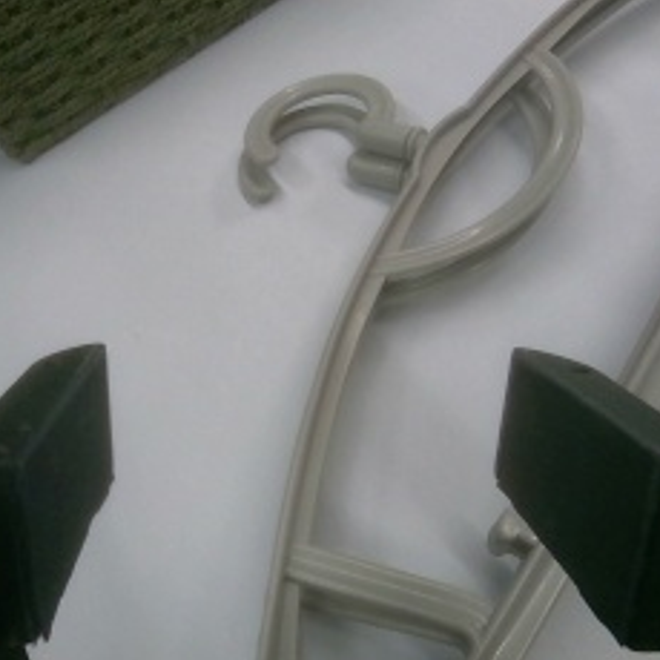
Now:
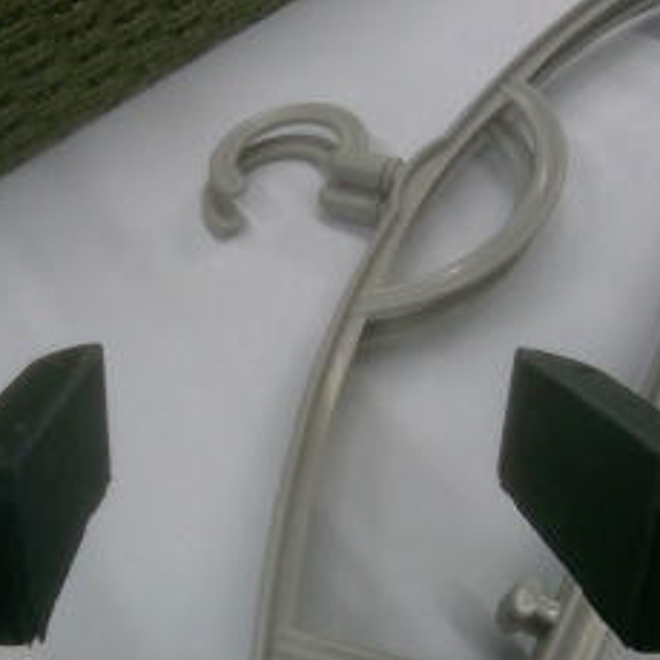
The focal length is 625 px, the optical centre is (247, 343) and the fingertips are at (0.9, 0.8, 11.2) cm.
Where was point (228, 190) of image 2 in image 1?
[261, 159]
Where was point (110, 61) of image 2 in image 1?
[153, 35]
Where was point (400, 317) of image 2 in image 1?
[418, 276]
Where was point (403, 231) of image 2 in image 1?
[423, 197]
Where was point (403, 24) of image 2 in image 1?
out of view
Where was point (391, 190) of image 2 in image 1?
[413, 159]
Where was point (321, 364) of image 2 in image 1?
[340, 324]
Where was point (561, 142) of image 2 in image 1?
[578, 110]
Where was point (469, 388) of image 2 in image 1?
[481, 343]
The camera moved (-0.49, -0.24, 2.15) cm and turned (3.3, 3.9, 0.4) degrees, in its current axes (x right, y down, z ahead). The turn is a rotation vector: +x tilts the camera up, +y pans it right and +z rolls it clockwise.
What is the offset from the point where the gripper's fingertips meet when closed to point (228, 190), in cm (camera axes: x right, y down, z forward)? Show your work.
Same point in image 1: (261, 159)
Lens distortion: small, but the parallax is too slight for a reliable depth
Depth by eye ~ 24.2 cm
Right of the camera = (x - centre x) * depth / focal length = (228 - 247) * 24.2 / 625 = -0.7 cm
Down from the camera = (y - centre y) * depth / focal length = (190 - 343) * 24.2 / 625 = -5.9 cm
From the fingertips = (right, down, depth) - fingertips = (-0.7, -5.9, 24.2) - (0.9, 0.8, 11.2) = (-1.6, -6.7, 13.0) cm
Between the fingers? no
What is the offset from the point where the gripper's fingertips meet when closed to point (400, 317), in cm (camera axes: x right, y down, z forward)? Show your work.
Same point in image 1: (418, 276)
Lens distortion: small
Corrected for the turn = (418, 276) rotated by (-3.3, -3.9, -0.4) degrees = (372, 312)
Shift in x = 372 - 400 = -28 px
Pixels from centre = 372 - 247 = 125 px
Depth = (focal length * move right - pixels from centre * move ahead) / shift = (625 * (-0.49) - 125 * 2.15) / (-28) = (-306.25 - 268.75) / (-28) = -575 / (-28) = 20.5 cm
Right of the camera = (x - centre x) * depth / focal length = (400 - 247) * 20.5 / 625 = 5.0 cm
Down from the camera = (y - centre y) * depth / focal length = (317 - 343) * 20.5 / 625 = -0.9 cm
From the fingertips = (right, down, depth) - fingertips = (5.0, -0.9, 20.5) - (0.9, 0.8, 11.2) = (4.1, -1.7, 9.3) cm
Between the fingers? no
